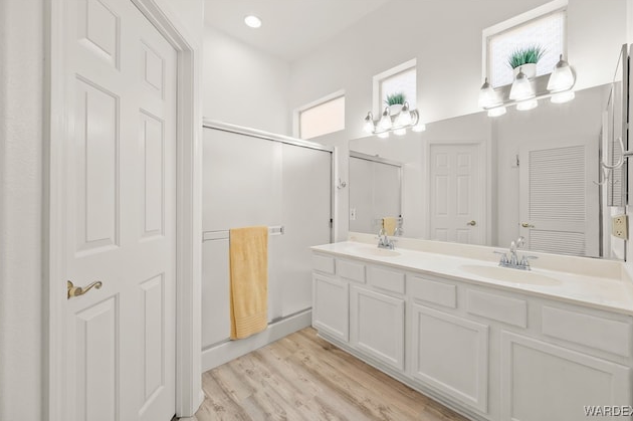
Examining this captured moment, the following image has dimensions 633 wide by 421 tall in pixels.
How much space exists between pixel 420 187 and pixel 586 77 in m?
1.16

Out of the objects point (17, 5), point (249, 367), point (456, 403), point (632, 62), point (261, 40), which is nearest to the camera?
point (17, 5)

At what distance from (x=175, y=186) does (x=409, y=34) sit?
7.76 ft

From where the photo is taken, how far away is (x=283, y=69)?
3.53 meters

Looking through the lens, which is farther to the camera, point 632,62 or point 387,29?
point 387,29

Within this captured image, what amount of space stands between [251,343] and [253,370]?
0.97ft

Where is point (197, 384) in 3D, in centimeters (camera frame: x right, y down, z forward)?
(-71, 104, 162)

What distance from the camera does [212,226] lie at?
82.0 inches

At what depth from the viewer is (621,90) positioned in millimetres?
1257

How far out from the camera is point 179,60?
5.06 ft

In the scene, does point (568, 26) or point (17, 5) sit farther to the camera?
point (568, 26)

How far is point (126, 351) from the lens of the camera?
3.89 feet

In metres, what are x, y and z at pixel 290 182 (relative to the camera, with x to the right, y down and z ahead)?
(-0.25, -0.28, 2.66)

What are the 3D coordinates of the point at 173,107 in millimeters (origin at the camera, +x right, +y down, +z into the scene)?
(-804, -582, 1517)

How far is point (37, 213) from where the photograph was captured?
0.74 m

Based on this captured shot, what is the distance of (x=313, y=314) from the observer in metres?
2.46

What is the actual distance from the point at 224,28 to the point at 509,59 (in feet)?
8.91

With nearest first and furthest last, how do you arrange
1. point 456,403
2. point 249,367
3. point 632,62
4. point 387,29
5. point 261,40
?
point 632,62
point 456,403
point 249,367
point 387,29
point 261,40

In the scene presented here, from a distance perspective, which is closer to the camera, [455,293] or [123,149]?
[123,149]

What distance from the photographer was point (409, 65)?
97.9 inches

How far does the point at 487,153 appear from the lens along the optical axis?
6.38ft

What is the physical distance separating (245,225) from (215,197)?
0.36 m

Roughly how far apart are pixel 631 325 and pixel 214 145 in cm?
244
